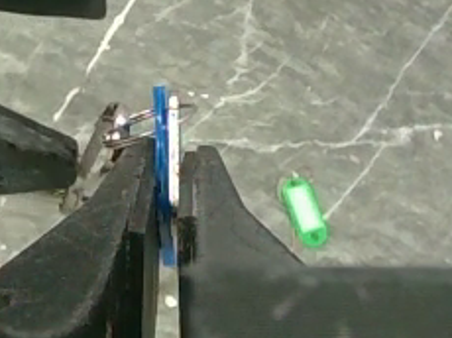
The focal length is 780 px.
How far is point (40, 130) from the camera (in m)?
0.139
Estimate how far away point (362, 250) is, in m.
0.534
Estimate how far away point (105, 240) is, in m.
0.094
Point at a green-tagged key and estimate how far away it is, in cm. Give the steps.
Position in the image: (299, 199)
Edges: (291, 177), (316, 245)
Span in pixels = √((316 - 291)² + (245 - 177)²) = 72 px
Physical span ≈ 4.9 cm
Distance from the camera = focal length × physical span / span in pixels = 780 × 4.9 / 72 = 53.1 cm
